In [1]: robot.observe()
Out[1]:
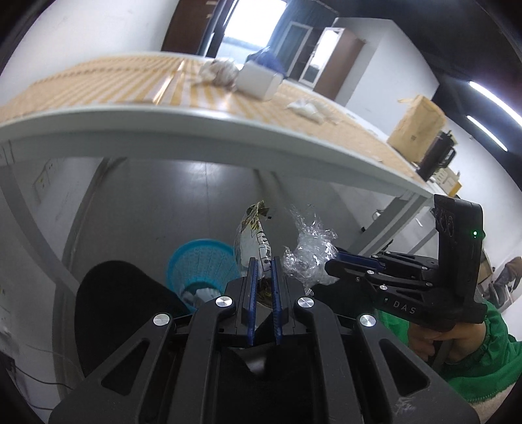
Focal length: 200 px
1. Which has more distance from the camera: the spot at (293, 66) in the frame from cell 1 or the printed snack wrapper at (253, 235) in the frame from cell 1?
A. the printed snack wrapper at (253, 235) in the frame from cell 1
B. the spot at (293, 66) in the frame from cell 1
B
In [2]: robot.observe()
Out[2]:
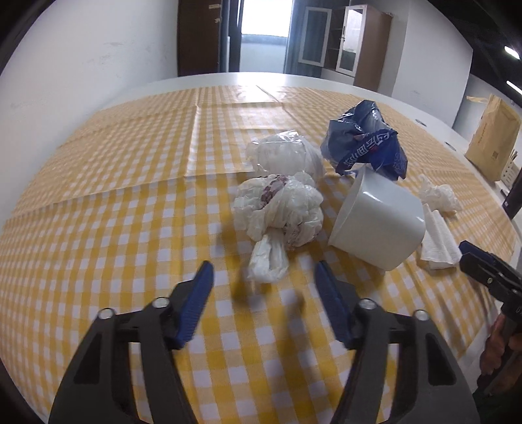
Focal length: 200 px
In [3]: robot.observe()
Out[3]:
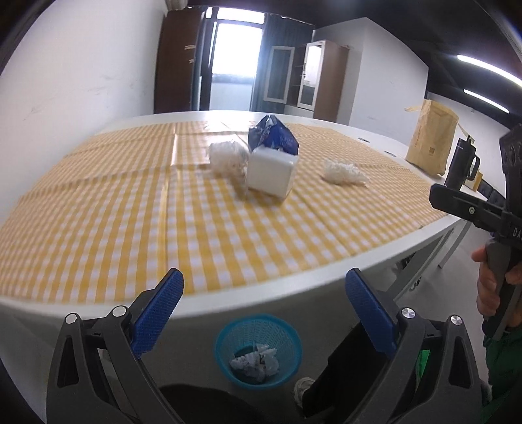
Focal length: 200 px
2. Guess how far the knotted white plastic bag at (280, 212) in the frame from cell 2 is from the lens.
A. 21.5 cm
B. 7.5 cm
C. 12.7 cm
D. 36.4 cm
C
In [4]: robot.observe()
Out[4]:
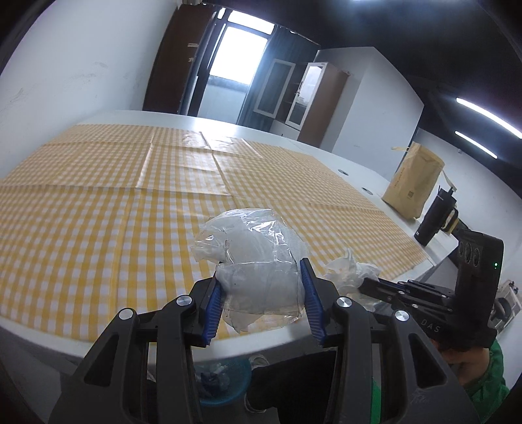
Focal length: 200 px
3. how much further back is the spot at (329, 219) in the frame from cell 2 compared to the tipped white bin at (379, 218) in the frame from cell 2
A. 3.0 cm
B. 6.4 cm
B
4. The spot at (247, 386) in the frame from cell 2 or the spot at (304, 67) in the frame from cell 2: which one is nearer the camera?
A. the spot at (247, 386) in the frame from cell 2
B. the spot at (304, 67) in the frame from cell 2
A
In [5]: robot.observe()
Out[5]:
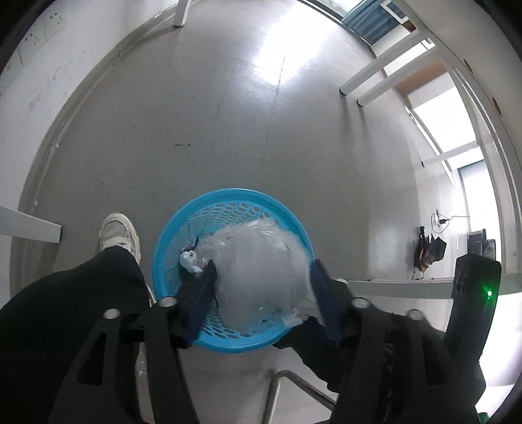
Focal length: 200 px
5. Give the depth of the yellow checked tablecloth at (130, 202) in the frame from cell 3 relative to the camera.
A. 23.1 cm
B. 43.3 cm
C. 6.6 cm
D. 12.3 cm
A
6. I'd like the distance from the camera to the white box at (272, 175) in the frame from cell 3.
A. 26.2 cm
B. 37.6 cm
A
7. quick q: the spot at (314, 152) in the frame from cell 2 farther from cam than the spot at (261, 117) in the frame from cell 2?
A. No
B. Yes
A
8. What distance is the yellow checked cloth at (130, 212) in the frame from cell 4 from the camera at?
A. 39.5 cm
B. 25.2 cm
B
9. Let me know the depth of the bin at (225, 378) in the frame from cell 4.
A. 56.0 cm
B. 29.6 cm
A
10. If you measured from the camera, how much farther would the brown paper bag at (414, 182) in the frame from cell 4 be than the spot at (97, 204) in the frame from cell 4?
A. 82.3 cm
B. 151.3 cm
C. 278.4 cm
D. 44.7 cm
D
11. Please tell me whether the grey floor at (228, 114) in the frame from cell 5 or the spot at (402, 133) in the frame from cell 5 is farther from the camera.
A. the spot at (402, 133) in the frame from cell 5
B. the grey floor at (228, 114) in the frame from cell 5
A
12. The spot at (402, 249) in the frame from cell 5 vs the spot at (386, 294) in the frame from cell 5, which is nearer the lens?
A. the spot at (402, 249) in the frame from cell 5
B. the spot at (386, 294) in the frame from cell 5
B
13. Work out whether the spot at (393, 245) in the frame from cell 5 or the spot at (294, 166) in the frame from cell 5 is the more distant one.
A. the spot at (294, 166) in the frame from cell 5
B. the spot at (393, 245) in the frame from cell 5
B
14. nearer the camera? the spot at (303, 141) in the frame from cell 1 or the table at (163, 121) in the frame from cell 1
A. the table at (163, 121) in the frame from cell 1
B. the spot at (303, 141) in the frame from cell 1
A
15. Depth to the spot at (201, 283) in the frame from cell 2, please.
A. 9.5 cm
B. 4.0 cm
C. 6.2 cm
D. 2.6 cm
A
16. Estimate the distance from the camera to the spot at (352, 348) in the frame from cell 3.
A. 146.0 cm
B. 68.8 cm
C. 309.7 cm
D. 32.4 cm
D
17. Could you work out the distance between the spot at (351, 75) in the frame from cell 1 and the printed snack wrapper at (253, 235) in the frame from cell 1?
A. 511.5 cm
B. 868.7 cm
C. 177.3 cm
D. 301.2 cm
D
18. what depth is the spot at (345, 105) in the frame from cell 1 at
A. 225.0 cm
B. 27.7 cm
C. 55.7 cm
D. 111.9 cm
A
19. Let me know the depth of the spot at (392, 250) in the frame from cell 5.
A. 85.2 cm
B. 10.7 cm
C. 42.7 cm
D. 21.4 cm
A
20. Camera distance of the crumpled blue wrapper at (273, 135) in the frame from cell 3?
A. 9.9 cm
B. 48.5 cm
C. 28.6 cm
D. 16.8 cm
C
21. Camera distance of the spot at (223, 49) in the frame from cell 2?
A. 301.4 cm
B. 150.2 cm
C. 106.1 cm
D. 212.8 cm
D
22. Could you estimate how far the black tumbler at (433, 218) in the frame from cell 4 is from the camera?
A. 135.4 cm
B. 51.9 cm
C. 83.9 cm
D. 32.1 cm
B
